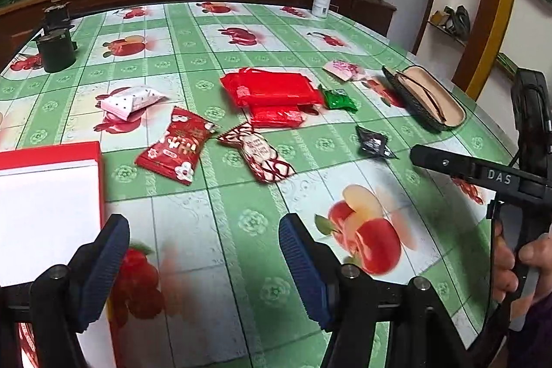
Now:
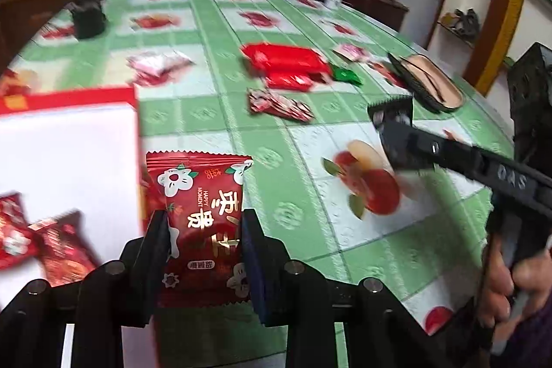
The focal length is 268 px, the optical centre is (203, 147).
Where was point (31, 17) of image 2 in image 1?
[10, 36]
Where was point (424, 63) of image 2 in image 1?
[421, 76]
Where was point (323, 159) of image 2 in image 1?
[315, 216]
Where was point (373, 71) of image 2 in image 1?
[369, 91]
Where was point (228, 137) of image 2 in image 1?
[206, 198]
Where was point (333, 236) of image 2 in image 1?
hidden
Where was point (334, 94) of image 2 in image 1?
[327, 127]
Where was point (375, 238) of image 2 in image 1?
hidden
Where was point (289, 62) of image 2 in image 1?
[275, 94]
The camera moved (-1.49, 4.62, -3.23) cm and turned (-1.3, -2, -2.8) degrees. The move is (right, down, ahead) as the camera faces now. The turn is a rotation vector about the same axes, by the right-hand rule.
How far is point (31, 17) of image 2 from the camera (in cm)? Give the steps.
In image 1: (10, 36)
Lens distortion: too large to triangulate
Depth ≈ 107.4 cm
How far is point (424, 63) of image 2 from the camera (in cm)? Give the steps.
In image 1: (421, 76)
Lens distortion: too large to triangulate
Depth ≈ 37.5 cm
